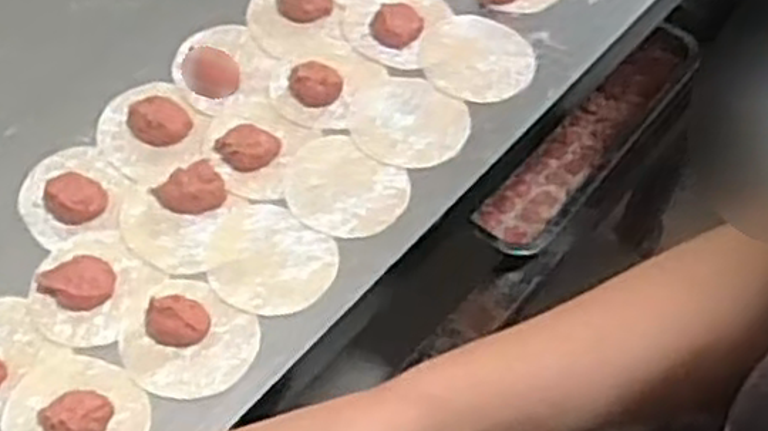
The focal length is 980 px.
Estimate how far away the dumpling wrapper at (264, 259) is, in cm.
63.9
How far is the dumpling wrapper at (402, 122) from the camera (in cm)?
70.2
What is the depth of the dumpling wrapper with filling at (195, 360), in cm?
60.4
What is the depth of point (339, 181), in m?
0.67
